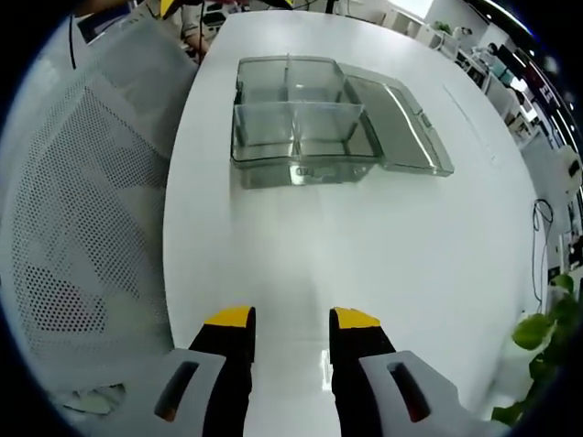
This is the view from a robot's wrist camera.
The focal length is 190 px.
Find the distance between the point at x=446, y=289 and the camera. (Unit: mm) It's roughly 150 mm from the lens.
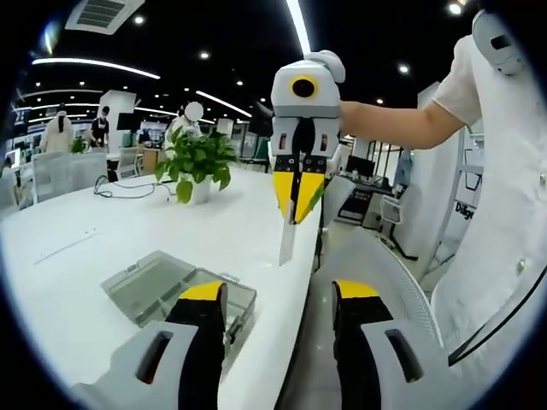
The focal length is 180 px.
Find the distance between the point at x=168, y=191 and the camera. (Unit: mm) It's roughly 767 mm from the lens.
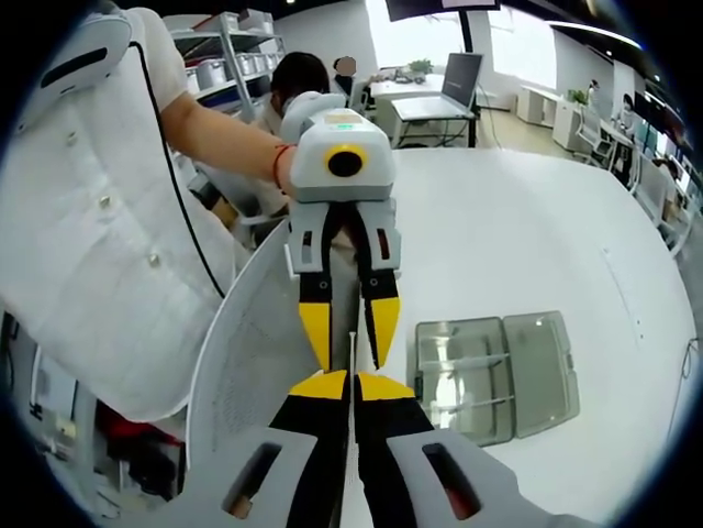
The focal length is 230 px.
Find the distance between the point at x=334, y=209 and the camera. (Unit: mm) It's roughly 180 mm from the lens.
